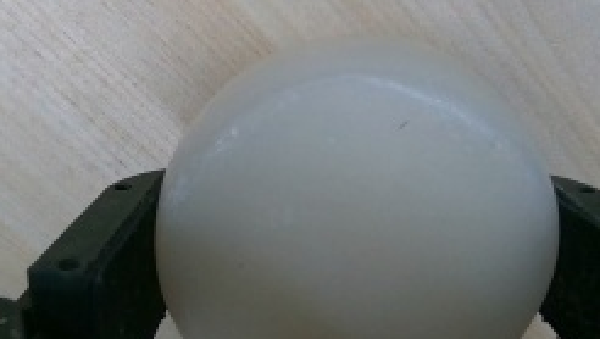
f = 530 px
the smooth white ball seen at (359,235) vs the point at (210,35) nearer ... the smooth white ball seen at (359,235)
depth reading for the point at (391,125) ... 7 cm
lens-to-point at (59,130) distance ... 13 cm
